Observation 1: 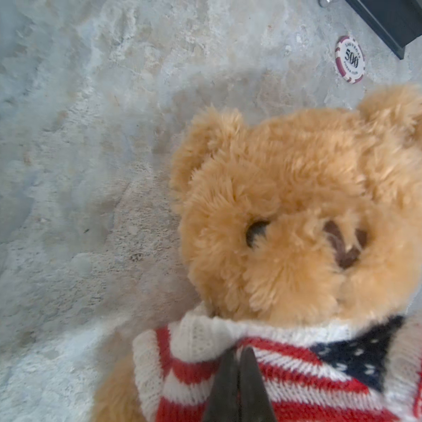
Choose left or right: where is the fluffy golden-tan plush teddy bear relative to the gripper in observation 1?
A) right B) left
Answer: A
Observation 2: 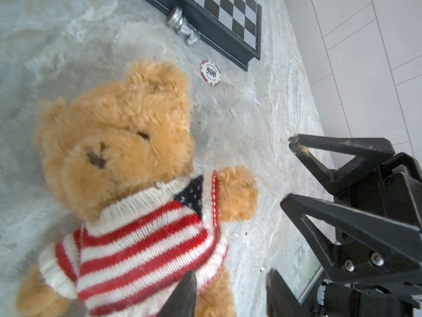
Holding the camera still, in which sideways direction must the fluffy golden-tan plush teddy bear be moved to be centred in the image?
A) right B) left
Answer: A
